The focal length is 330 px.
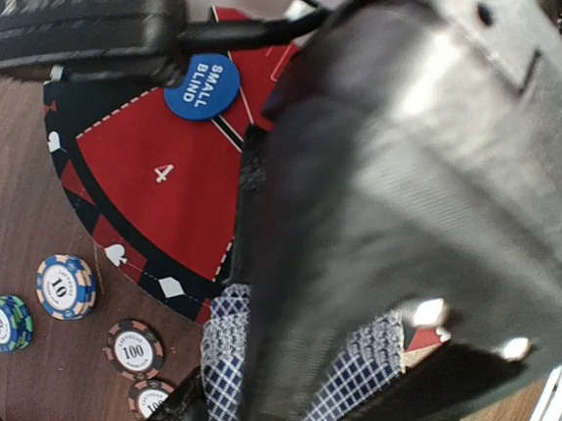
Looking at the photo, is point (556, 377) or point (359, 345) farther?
point (556, 377)

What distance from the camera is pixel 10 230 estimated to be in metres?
0.189

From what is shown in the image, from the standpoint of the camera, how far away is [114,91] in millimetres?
196

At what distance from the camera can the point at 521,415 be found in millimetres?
179

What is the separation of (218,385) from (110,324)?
14.4 centimetres

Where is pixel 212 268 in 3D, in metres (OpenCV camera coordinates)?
(-0.039, 0.033, 0.186)

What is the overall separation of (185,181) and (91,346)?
5.01 inches

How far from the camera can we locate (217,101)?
193mm

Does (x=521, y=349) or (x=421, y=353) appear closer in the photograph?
(x=521, y=349)

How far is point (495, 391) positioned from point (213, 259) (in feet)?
0.534

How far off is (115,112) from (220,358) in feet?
0.595

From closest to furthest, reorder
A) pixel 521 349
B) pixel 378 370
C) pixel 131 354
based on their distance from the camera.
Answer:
pixel 521 349
pixel 378 370
pixel 131 354

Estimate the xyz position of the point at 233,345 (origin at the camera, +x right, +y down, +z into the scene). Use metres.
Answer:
(-0.013, 0.035, 0.081)

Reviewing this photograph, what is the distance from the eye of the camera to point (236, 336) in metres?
0.083

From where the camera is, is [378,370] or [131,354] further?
[131,354]

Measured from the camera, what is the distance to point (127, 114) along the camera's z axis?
0.195 meters

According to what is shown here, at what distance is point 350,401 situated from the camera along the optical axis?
7.7 centimetres

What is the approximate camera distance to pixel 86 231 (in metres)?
0.189

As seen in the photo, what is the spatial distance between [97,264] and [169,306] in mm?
56

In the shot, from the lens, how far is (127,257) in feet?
0.609

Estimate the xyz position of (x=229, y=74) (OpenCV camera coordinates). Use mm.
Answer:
(-33, -86, 194)

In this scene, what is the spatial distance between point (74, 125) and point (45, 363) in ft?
0.558

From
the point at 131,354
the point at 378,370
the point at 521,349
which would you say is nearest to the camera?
the point at 521,349
